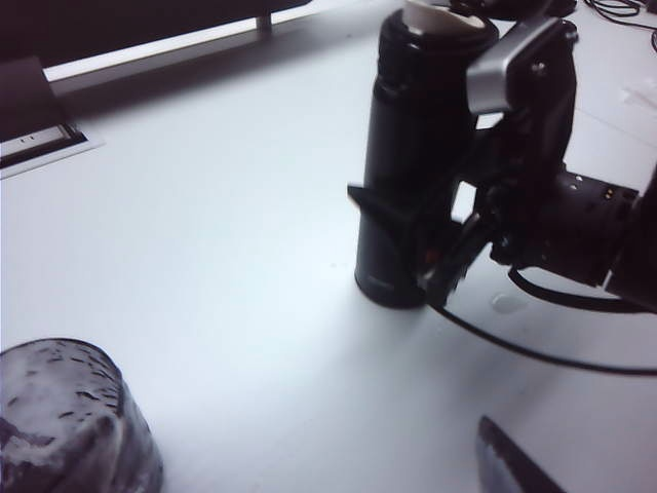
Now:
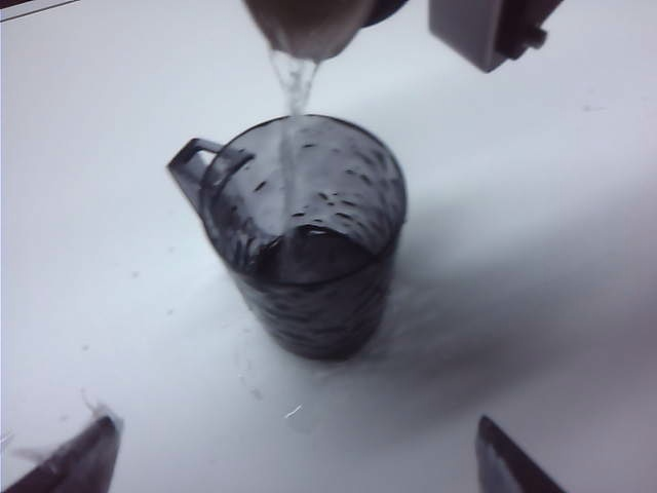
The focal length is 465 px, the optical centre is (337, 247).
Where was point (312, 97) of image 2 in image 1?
[100, 289]
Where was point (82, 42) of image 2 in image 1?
out of view
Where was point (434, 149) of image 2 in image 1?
[212, 320]
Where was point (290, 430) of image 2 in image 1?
out of view
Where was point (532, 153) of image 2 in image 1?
[293, 309]
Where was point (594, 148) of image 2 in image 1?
[342, 297]
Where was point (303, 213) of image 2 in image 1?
[72, 412]
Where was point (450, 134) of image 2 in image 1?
[225, 304]
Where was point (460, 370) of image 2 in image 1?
out of view
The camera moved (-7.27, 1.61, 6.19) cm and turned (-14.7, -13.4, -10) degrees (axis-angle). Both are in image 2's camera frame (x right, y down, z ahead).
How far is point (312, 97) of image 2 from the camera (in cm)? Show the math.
In image 1: (100, 289)
Lens distortion: small
With the camera's turn undone = (100, 289) rotated by (14.7, 13.4, 10) degrees = (228, 140)
Disparity in x = 228 - 312 = -84 px
Pixels from centre = 228 - 337 = -109 px
Depth = (focal length · move right - pixels from centre · move ahead) / disparity = (465 · (-7.27) - (-109) · 6.19) / (-84) = (-3380.55 - (-674.71)) / (-84) = -2705.84 / (-84) = 32.2 cm
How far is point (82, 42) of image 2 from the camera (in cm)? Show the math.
In image 1: out of view, so can't triangulate
Estimated depth ≈ 35.8 cm
